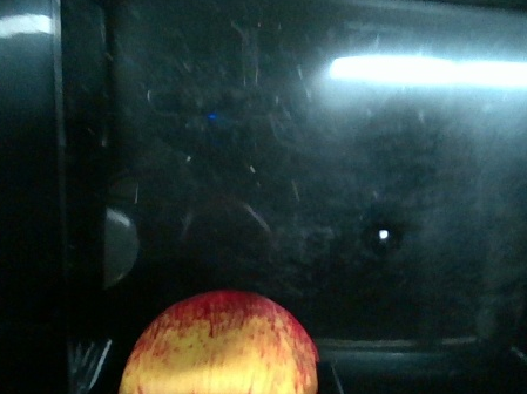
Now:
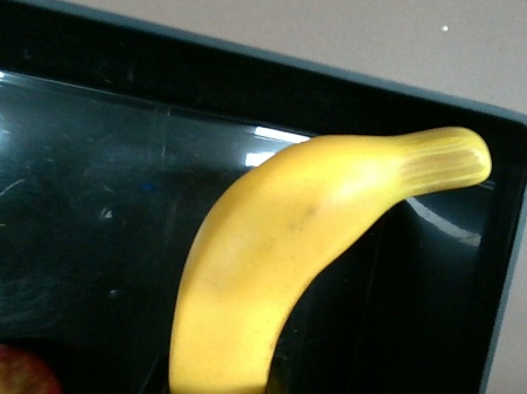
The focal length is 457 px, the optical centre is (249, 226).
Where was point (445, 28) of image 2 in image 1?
out of view
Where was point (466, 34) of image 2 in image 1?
out of view
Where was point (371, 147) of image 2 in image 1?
out of view
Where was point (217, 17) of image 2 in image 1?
out of view
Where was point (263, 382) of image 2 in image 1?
moved
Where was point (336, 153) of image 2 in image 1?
out of view
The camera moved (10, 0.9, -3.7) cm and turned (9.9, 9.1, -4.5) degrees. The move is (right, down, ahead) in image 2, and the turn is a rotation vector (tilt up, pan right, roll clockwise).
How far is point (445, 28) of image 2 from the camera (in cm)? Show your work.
Same point in image 1: out of view, so can't triangulate
Depth ≈ 27.4 cm
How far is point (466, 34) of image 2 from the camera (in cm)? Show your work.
Same point in image 1: out of view, so can't triangulate
Depth ≈ 27.7 cm
